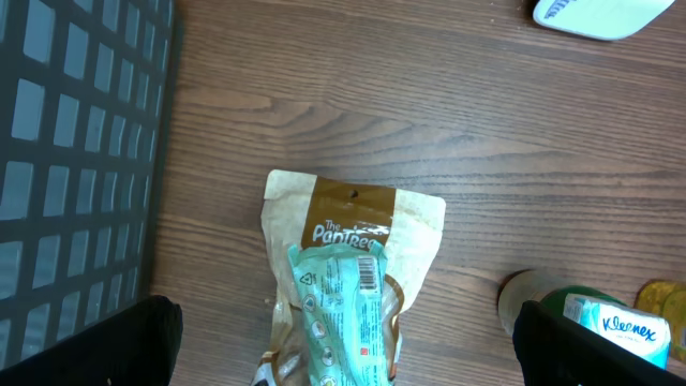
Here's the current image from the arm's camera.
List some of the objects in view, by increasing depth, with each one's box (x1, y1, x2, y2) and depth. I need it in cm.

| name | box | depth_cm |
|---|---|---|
| gray plastic basket | [0, 0, 181, 369] | 19.2 |
| Kleenex tissue pack | [564, 294, 671, 369] | 20.2 |
| green can | [498, 270, 626, 336] | 25.0 |
| teal plastic wipes packet | [288, 241, 392, 386] | 25.9 |
| brown and white bag | [251, 170, 446, 386] | 29.4 |

